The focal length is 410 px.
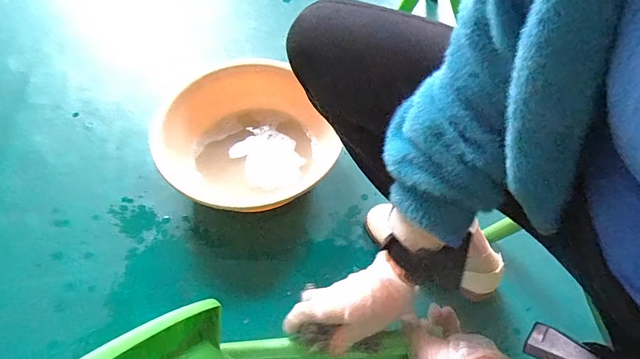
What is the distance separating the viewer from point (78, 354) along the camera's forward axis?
0.616 meters

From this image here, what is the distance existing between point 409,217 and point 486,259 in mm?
334

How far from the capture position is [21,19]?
100.5cm

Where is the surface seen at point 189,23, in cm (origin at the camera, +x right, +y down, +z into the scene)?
(-52.6, -62.6, 165.7)

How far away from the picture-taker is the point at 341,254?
77.9 centimetres

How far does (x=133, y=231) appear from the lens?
2.469 feet

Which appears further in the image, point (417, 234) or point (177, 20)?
point (177, 20)

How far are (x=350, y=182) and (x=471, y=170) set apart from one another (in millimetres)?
494

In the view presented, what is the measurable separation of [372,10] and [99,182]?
2.017ft

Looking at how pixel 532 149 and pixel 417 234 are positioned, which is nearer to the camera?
pixel 532 149

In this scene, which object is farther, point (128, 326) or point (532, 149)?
point (128, 326)

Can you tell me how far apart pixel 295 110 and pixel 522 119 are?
0.692 meters

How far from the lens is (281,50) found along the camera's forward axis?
1.084m

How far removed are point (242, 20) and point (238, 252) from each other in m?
0.672

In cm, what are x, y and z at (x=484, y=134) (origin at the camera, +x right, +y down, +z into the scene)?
(13.4, -3.6, 33.8)

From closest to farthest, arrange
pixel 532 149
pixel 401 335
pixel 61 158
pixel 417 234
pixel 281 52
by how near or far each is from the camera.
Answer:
pixel 532 149, pixel 417 234, pixel 401 335, pixel 61 158, pixel 281 52

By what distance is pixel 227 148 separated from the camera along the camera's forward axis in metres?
0.860

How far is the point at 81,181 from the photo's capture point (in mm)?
794

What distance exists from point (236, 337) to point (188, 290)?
0.403 ft

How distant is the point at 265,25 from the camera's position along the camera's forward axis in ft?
3.679

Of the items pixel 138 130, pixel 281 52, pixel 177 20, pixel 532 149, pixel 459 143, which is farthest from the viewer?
pixel 177 20

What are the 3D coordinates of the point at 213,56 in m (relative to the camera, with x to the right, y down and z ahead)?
(-0.275, -0.319, 1.068)

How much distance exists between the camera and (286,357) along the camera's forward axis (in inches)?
19.14
